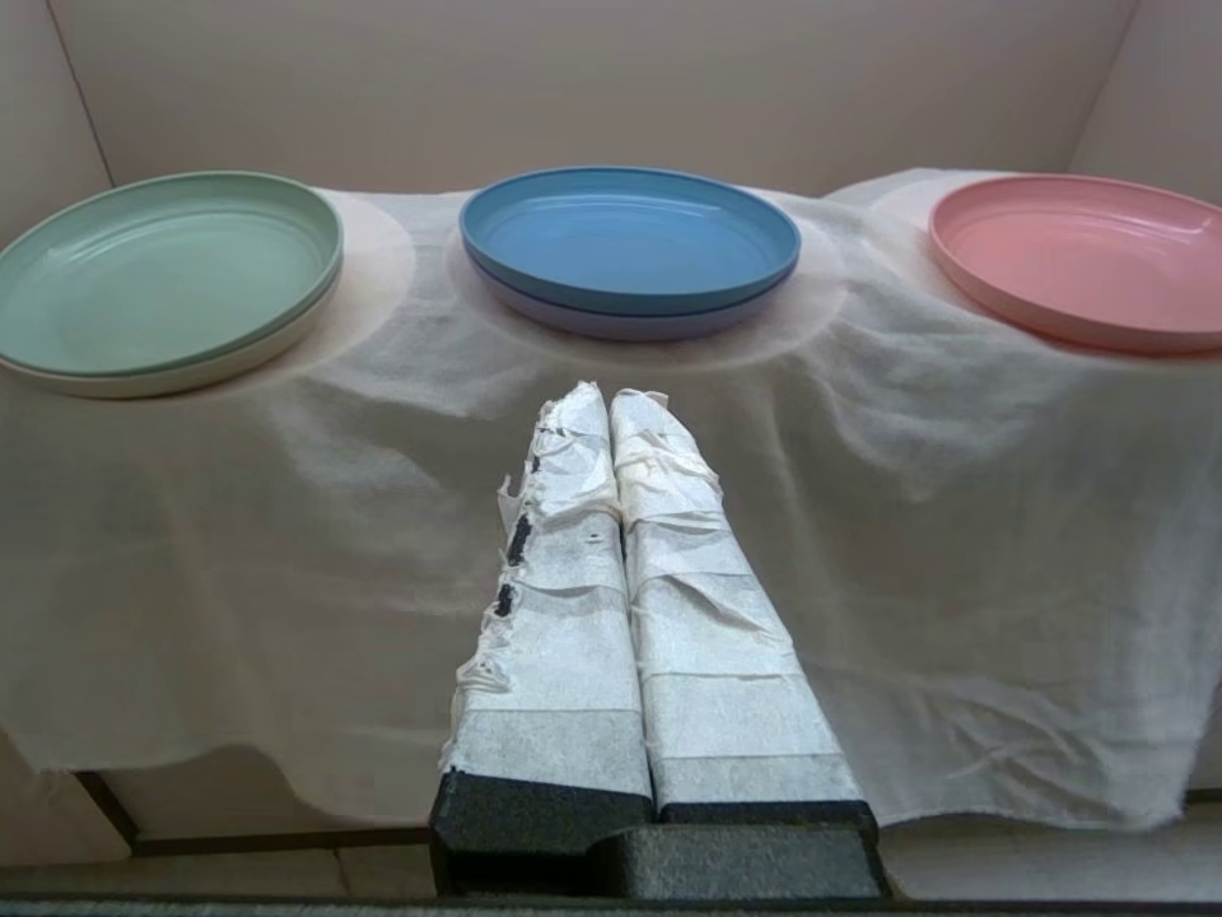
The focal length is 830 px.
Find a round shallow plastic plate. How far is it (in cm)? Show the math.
Location: (607, 240)
Endpoints: (465, 241), (800, 241)
Apparent size = 800 - 465 = 335 px
True size ~ 19.4 cm
Depth = focal length * true size / apparent size = 830 * 19.4 / 335 = 48.1 cm
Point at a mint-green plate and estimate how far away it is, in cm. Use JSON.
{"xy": [183, 263], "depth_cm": 48.0}
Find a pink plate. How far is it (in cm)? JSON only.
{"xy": [1116, 265], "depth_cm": 50.1}
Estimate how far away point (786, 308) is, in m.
0.457
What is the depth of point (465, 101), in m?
0.645
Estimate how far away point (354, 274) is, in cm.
48.4
